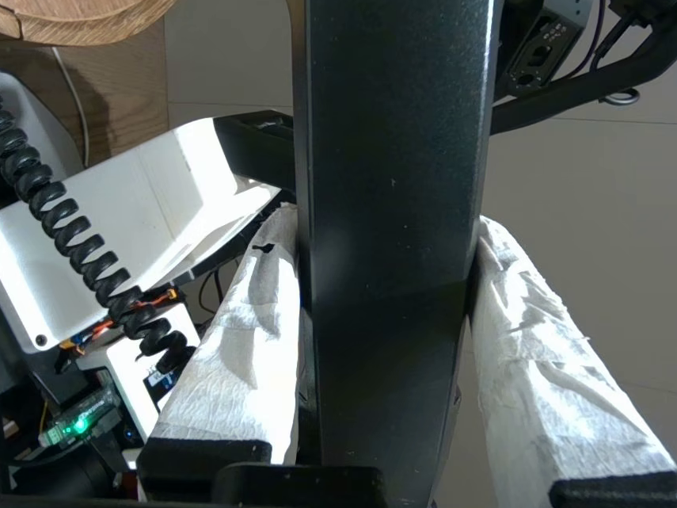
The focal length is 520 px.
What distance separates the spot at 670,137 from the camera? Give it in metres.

0.884 metres

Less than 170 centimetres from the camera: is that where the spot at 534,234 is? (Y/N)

Y

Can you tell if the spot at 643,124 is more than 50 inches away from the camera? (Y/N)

N

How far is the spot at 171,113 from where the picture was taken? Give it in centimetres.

126.8 centimetres

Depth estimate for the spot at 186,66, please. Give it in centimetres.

122.1 centimetres

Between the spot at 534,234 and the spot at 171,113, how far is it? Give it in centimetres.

89.2 centimetres

